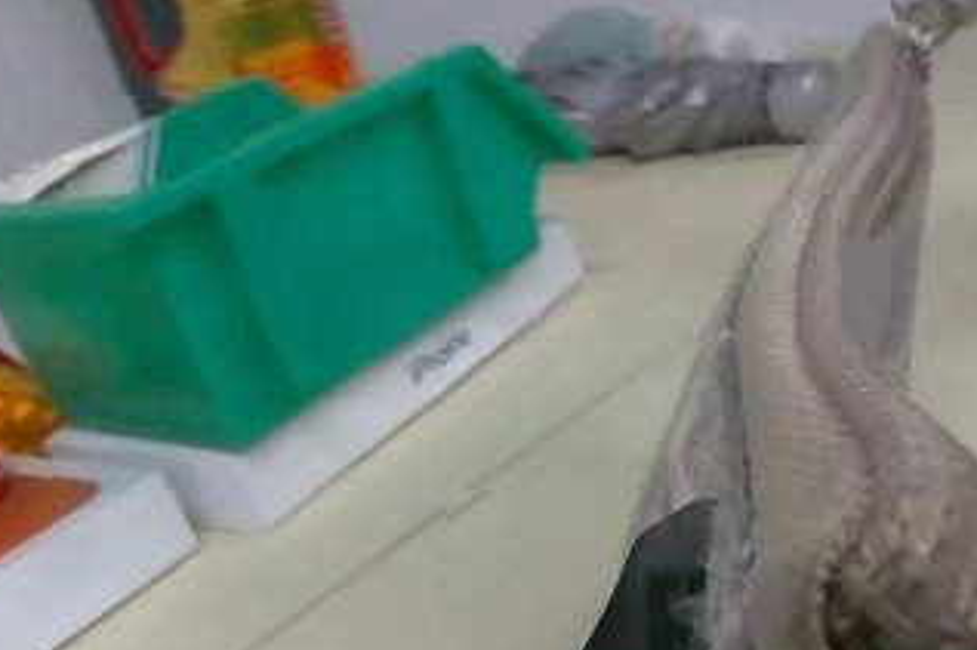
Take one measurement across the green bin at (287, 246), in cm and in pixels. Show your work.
Physical span ≈ 18.9 cm
Edges: (25, 353), (571, 132)
Span in the image = √((571 - 25)² + (353 - 132)²) = 589 px
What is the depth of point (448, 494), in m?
0.341
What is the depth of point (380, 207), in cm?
36.6
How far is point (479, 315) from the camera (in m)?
0.416
